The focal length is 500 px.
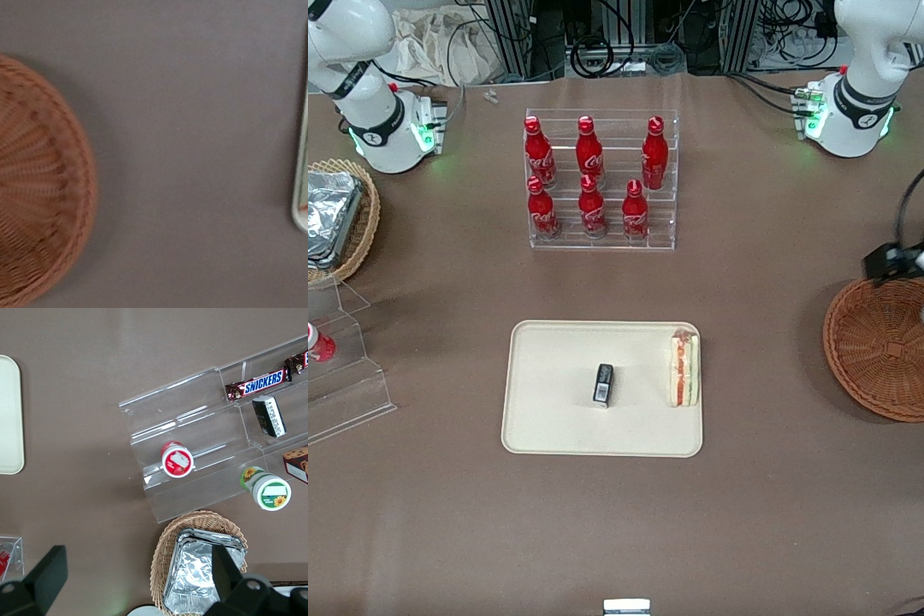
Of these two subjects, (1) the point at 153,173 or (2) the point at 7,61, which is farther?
(1) the point at 153,173

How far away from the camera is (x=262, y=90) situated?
570 millimetres

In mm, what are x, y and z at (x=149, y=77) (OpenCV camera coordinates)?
(-6, -85, 554)

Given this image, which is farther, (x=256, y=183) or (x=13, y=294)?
(x=256, y=183)

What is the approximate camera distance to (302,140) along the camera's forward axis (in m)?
0.581

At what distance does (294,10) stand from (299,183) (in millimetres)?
192

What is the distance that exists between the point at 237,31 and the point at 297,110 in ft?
0.366

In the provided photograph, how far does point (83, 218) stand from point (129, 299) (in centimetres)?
14.0

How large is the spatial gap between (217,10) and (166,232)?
0.254 metres

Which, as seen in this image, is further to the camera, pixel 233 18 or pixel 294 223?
pixel 294 223

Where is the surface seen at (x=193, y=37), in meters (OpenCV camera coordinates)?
(0.042, -0.126, 0.553)

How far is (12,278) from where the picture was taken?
0.540 meters

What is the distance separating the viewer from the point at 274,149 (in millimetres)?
582

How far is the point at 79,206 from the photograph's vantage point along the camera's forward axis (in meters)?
0.521

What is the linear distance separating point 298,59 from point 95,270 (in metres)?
0.333

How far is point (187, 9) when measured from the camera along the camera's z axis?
548 mm

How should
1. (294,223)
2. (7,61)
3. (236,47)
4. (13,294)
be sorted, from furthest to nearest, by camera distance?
(294,223) > (236,47) > (13,294) > (7,61)

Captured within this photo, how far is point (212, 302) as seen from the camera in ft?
1.981

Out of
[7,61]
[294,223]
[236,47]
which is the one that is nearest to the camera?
[7,61]

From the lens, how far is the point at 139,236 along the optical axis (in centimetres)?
58.2

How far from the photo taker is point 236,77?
22.22 inches

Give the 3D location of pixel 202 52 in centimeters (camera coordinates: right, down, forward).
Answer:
(5.2, -11.0, 55.7)

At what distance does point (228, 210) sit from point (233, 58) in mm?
174
